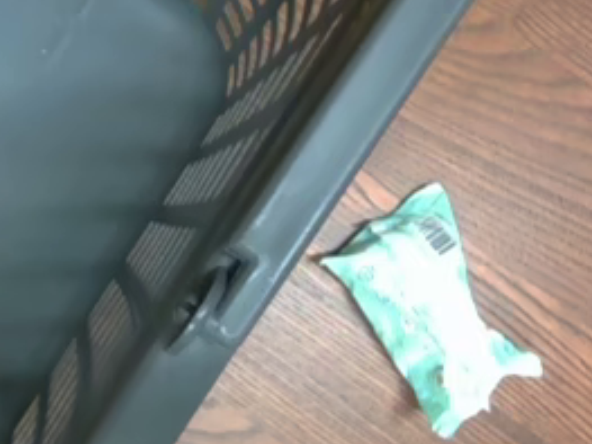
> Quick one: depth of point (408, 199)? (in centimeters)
About 46.1 centimeters.
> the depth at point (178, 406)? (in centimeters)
Roughly 16.1 centimeters.
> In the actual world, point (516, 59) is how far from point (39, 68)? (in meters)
My estimate is 0.287 meters.
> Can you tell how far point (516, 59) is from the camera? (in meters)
Looks like 0.478 meters.
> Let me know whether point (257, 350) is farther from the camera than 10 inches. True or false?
true
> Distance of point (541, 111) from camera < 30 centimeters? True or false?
false
